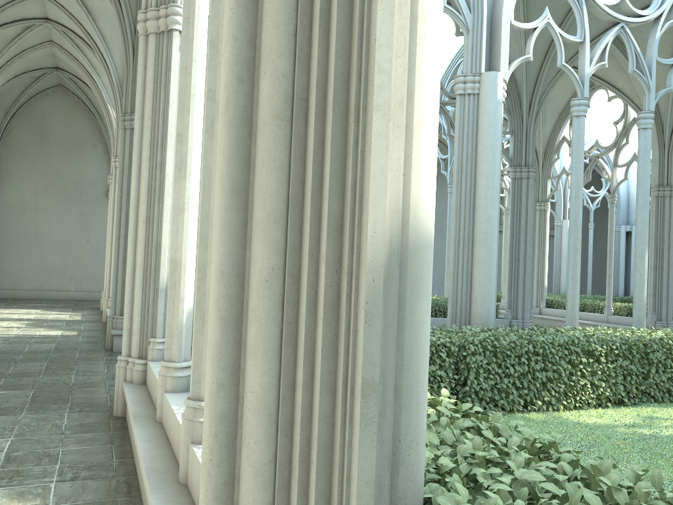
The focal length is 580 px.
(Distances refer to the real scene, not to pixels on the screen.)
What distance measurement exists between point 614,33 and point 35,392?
8899 mm

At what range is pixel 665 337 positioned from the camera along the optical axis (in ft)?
23.6

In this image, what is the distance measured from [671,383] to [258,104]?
7391 mm

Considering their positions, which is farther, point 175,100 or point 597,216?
point 597,216

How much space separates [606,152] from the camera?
56.1 ft

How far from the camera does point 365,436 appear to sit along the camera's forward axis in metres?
1.38

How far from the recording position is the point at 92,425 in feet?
17.8

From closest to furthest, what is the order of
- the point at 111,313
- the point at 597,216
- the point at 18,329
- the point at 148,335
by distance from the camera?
the point at 148,335, the point at 111,313, the point at 18,329, the point at 597,216

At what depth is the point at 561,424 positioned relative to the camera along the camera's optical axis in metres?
5.96

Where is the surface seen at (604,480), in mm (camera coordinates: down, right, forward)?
(704, 830, 1802)

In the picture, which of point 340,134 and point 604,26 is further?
point 604,26

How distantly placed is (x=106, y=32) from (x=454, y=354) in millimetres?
11757

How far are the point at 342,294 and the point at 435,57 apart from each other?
2.60ft

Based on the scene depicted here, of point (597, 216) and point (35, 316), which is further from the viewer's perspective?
point (597, 216)

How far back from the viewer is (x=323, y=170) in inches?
58.0

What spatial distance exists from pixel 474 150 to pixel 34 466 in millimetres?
5713

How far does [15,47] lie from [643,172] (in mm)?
15955

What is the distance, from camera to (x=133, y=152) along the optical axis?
586 centimetres

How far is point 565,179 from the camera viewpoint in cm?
2509

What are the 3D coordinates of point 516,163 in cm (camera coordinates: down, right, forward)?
(-205, 416, 1343)

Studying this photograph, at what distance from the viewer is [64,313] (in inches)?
633

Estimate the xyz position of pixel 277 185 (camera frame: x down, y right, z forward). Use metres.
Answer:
(-0.17, -0.15, 1.50)

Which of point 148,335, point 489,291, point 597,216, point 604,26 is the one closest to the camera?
point 148,335
